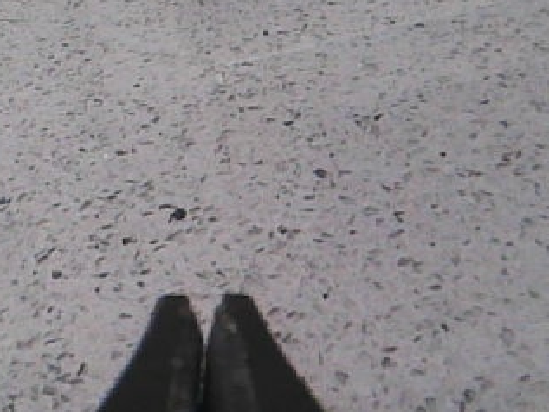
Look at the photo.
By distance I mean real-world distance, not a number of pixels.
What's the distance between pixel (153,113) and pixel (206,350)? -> 145 millimetres
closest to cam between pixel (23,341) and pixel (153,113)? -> Pixel (23,341)
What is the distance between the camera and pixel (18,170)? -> 225 millimetres
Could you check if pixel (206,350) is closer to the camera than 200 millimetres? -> Yes
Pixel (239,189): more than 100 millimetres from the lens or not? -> Yes
